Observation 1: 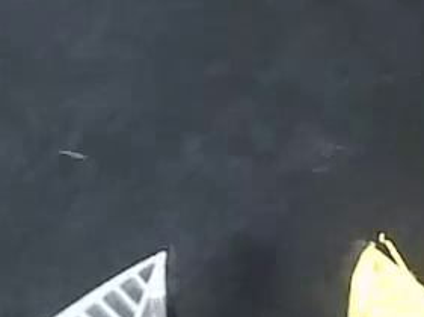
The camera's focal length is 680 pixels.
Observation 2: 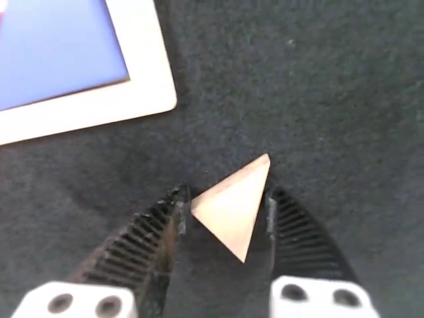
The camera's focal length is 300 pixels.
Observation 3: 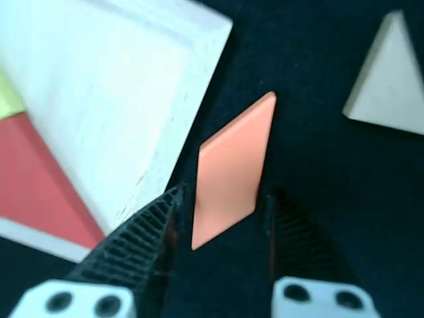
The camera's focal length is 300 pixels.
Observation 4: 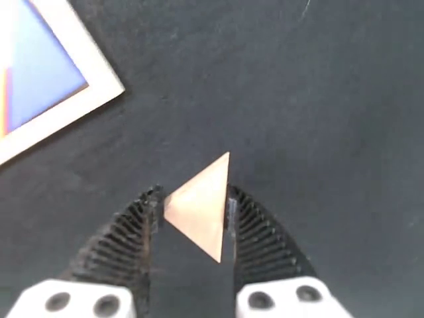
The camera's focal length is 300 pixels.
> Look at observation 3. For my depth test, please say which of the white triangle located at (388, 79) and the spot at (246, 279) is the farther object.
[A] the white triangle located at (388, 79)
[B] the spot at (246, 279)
[B]
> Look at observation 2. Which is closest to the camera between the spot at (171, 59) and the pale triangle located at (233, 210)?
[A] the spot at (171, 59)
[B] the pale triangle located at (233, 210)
[A]
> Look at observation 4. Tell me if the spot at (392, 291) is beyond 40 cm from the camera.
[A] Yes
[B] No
[B]
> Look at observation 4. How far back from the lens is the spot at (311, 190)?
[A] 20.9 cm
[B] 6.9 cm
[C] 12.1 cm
[A]
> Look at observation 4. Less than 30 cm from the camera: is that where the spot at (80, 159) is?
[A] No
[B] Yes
[B]
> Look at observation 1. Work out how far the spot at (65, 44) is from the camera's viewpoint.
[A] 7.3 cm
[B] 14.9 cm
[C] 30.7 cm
[B]
